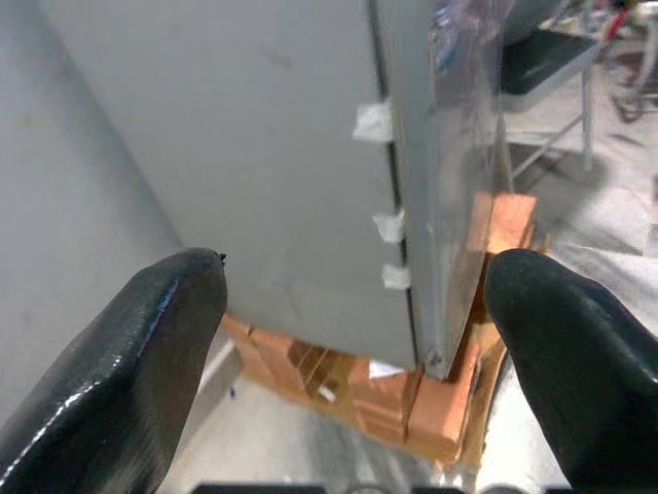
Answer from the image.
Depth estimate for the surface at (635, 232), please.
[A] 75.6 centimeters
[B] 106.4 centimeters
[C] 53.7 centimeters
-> [B] 106.4 centimeters
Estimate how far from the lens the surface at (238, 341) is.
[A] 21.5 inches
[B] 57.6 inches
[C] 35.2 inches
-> [C] 35.2 inches
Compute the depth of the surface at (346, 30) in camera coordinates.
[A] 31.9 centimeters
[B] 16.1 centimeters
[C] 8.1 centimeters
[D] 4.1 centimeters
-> [A] 31.9 centimeters
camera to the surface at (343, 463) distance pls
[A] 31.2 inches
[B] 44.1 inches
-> [A] 31.2 inches
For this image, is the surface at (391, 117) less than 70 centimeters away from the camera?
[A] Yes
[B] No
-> [A] Yes
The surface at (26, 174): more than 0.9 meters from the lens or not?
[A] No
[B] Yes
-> [A] No
